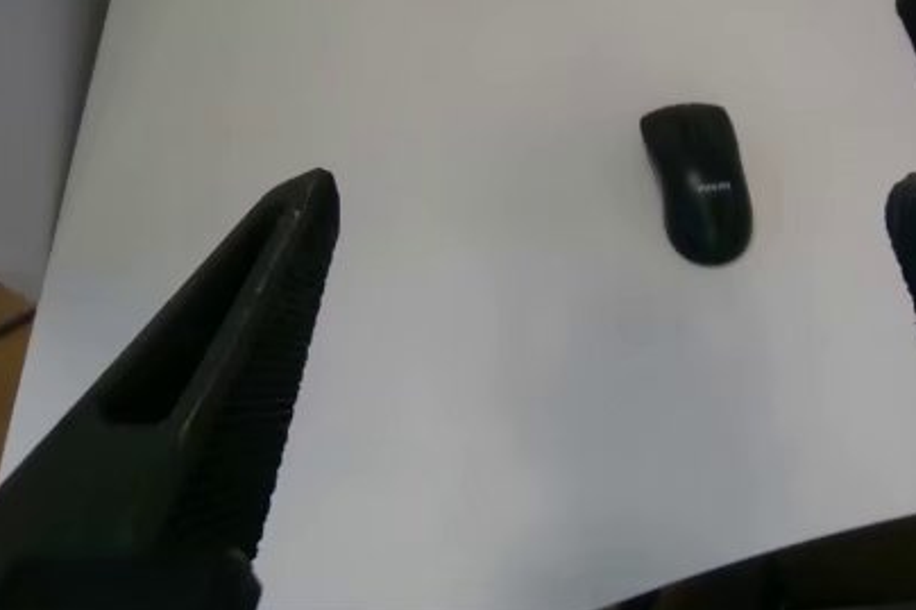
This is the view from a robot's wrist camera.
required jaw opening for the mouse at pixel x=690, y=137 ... 5 cm
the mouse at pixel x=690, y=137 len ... 11 cm
